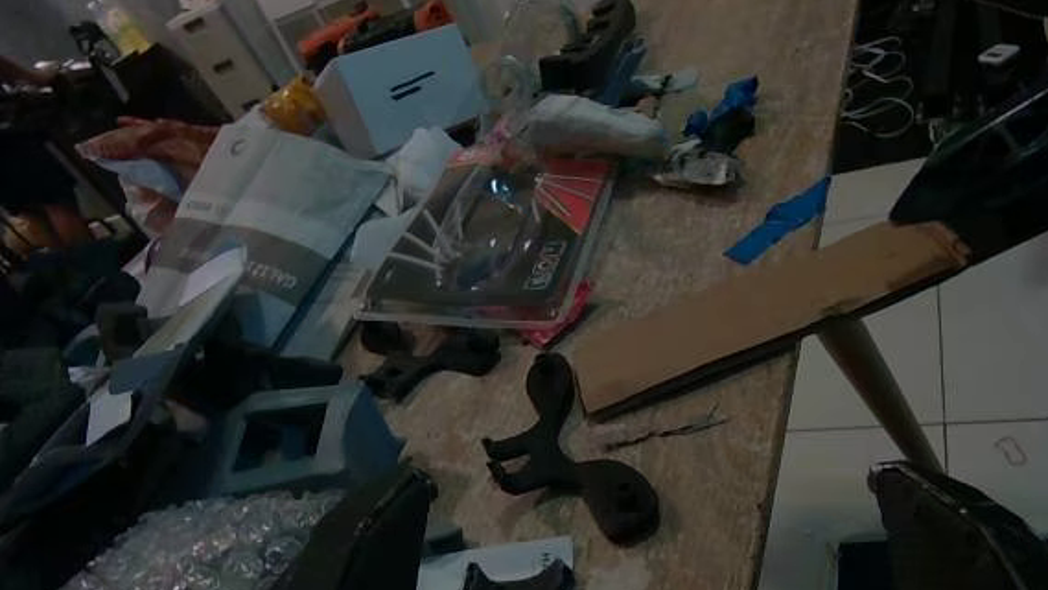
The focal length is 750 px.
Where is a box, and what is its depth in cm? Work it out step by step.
Location: (402, 85)
Endpoints: (329, 118), (473, 61)
Size in pixels = √((473 - 329)² + (118 - 61)²) = 155 px
Physical size ≈ 11.6 cm
Distance = focal length × physical size / size in pixels = 750 × 11.6 / 155 = 56.1 cm
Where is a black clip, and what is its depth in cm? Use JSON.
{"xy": [619, 496], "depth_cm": 24.8}
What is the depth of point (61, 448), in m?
0.279
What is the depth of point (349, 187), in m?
0.480
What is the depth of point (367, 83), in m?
0.534
